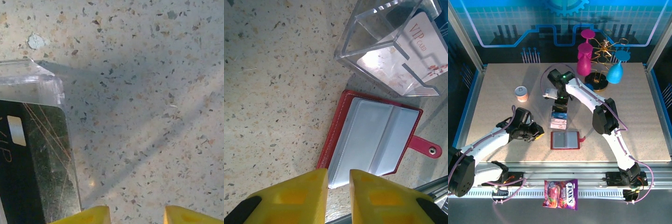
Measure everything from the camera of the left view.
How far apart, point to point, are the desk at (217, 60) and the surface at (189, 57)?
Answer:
Estimated: 1.7 cm.
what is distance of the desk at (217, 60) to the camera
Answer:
Close to 14.1 cm.
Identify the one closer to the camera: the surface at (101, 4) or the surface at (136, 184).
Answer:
The closer one is the surface at (101, 4).
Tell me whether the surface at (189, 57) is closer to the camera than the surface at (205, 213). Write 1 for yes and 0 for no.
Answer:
1
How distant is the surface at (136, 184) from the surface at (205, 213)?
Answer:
approx 5.4 cm
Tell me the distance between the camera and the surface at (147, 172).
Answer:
Roughly 15.7 cm.
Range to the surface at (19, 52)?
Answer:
It's 13.7 cm away.
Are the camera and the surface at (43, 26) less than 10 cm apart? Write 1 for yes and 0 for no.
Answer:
0
